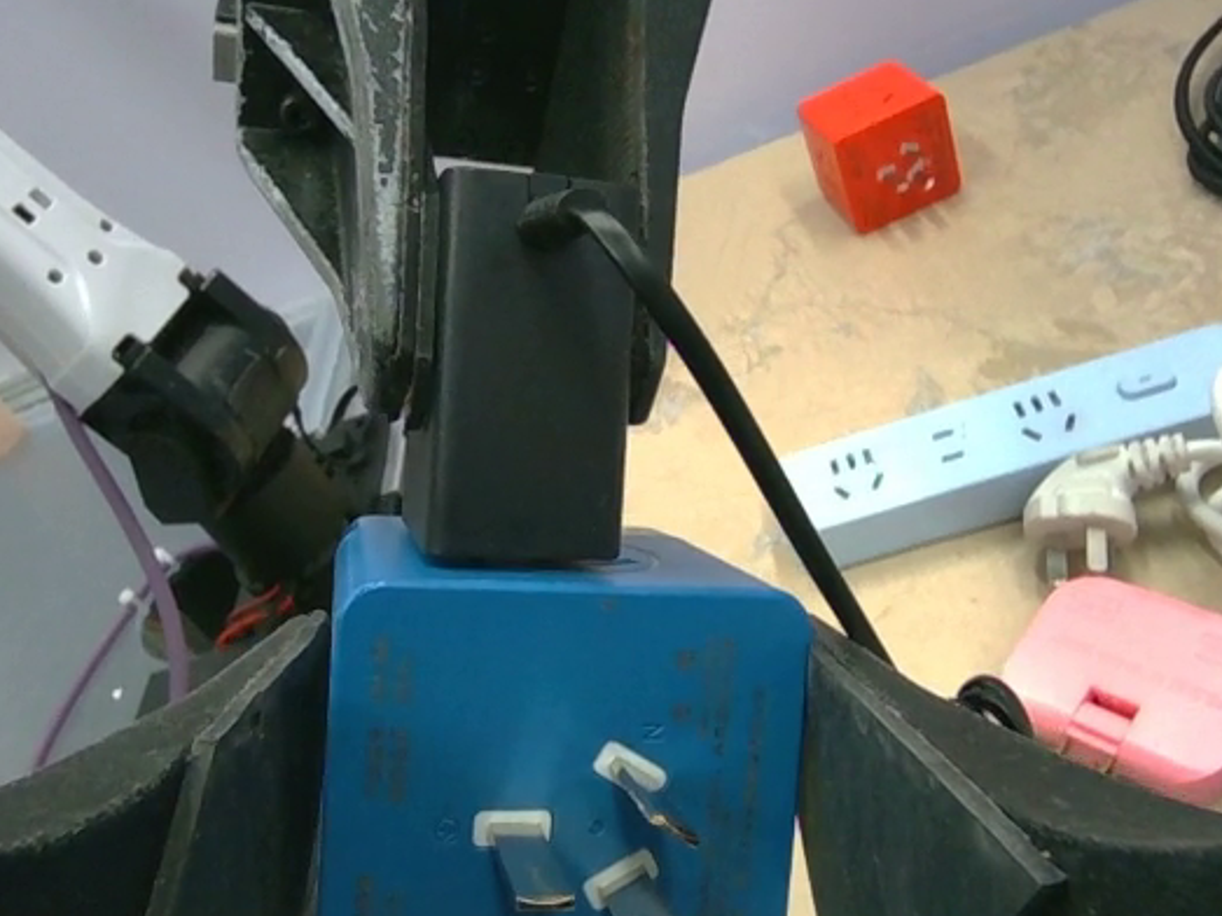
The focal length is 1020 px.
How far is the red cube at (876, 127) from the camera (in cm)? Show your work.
Real size: about 7.9 cm
Edges: (854, 75), (912, 213)
Size in the image = sqrt((912 - 854)^2 + (213 - 75)^2) = 150 px
Distance from the camera = focal length * real size / size in the image = 1020 * 7.9 / 150 = 53.7 cm
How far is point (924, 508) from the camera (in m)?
0.367
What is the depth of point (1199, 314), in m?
0.410
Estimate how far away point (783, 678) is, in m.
0.123
